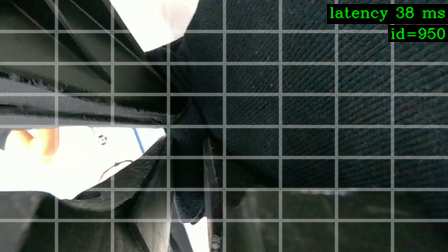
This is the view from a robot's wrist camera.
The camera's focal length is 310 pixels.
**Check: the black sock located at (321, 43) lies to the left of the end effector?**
no

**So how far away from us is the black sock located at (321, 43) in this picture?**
7.2 centimeters

